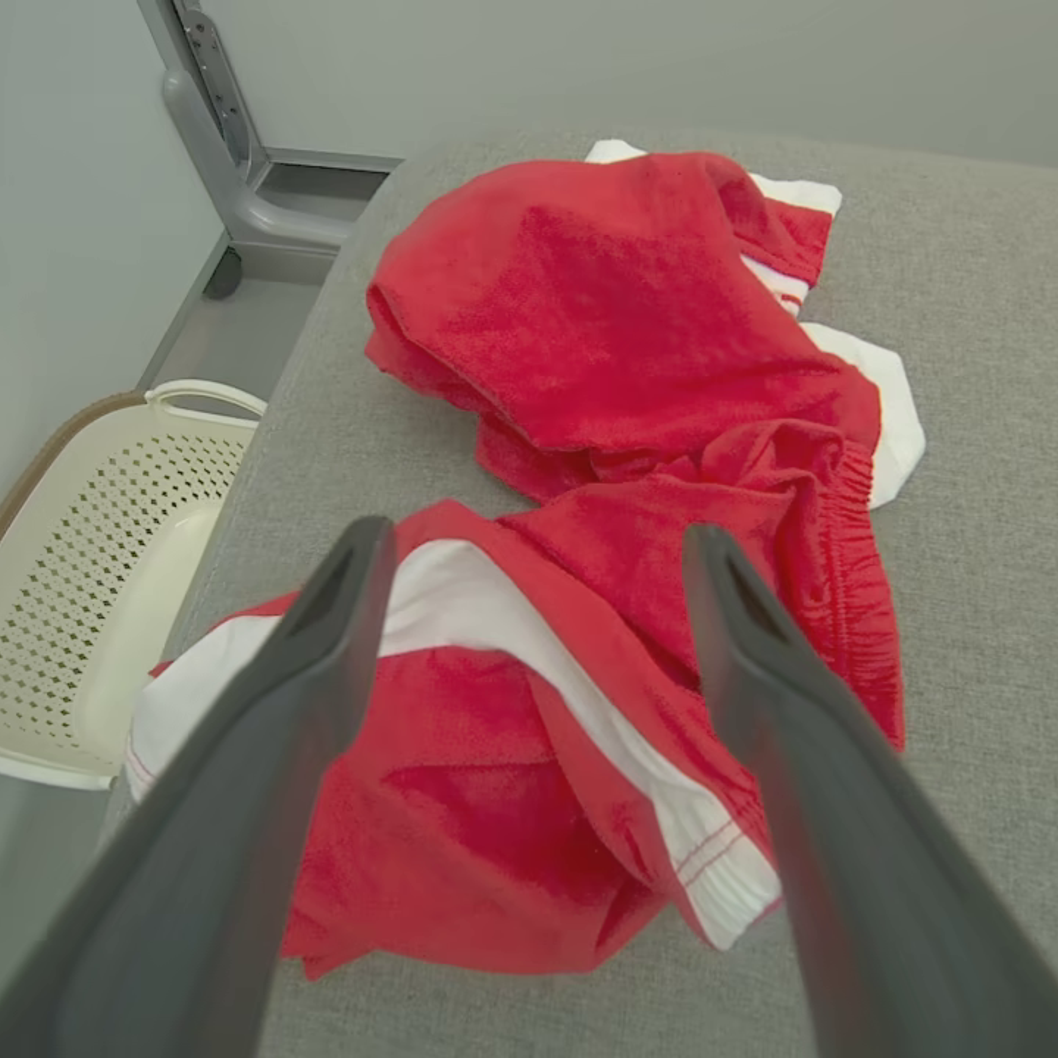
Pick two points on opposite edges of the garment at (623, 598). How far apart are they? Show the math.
True size ≈ 23.7 cm
Edge pixels: (575, 970), (681, 156)
Size in the image = √((681 - 575)² + (970 - 156)²) = 821 px
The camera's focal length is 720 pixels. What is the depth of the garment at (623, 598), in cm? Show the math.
Depth = focal length × true size / size in the image = 720 × 23.7 / 821 = 20.8 cm
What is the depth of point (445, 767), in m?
0.19
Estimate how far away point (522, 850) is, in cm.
19.2
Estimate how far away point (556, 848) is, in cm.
19.5
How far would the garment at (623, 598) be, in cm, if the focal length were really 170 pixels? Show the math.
Depth = focal length × true size / size in the image = 170 × 23.7 / 821 = 4.9 cm
